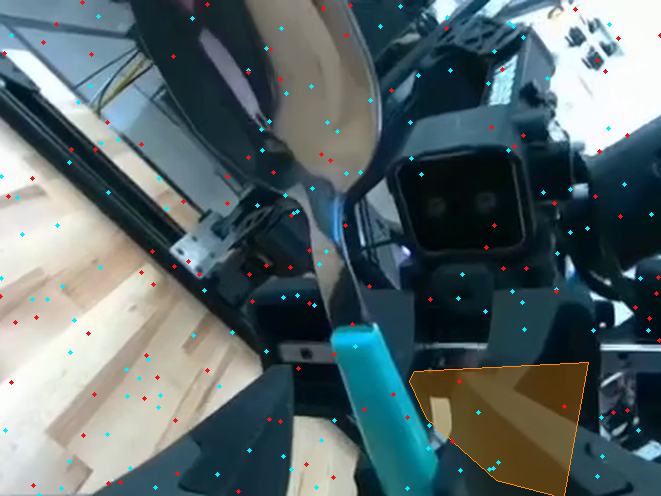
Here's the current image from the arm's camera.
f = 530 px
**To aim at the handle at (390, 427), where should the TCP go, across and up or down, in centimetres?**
0.4 cm right, 1.1 cm down.

